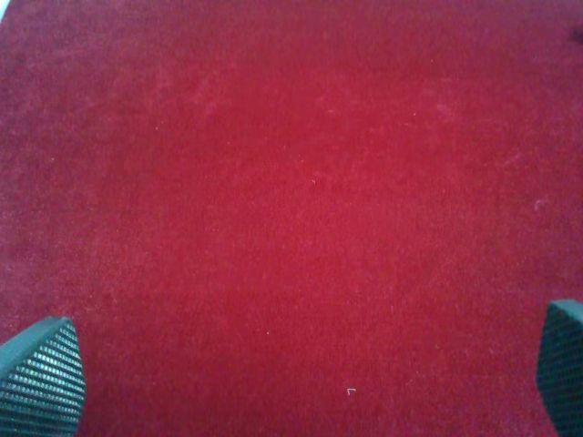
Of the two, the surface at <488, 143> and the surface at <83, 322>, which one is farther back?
The surface at <488, 143>
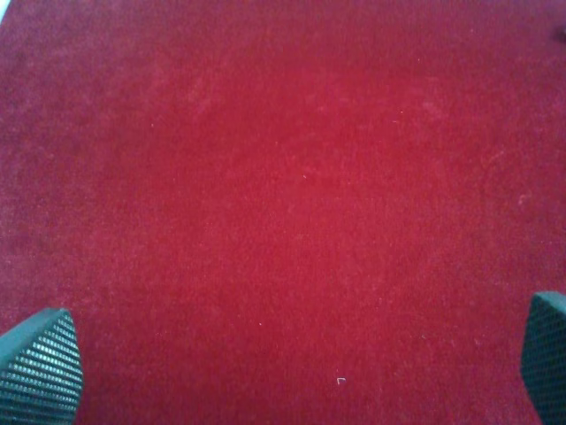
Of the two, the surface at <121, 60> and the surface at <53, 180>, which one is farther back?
The surface at <121, 60>
